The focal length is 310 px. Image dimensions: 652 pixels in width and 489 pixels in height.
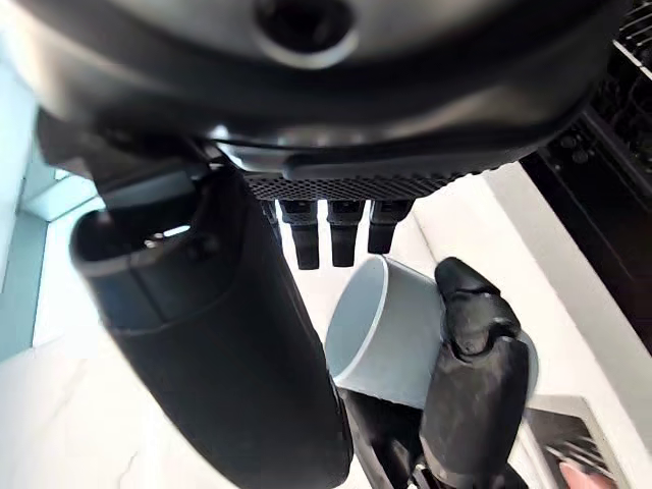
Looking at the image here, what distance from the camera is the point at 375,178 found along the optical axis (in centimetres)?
7.6

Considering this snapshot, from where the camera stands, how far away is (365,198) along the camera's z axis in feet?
0.32

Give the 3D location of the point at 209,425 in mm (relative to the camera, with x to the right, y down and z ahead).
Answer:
(-23, 34, 62)

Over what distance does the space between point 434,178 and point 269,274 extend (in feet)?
0.14

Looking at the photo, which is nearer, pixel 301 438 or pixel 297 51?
pixel 297 51

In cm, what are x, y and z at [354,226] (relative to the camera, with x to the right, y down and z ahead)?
(1.5, -1.5, 15.9)

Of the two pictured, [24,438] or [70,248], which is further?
[24,438]

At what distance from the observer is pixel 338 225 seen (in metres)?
0.16

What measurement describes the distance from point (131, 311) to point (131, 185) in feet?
0.07

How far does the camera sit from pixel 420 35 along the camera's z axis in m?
0.04

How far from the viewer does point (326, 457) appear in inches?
3.21

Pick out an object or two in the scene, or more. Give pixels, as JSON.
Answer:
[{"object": "cup", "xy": [392, 332]}]

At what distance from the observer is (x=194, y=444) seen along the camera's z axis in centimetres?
6.4

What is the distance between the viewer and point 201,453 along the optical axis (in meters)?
0.07

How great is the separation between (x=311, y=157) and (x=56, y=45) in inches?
1.44

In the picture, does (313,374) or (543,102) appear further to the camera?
(313,374)

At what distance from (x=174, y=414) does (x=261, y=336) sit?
22mm

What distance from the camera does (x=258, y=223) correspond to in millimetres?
61
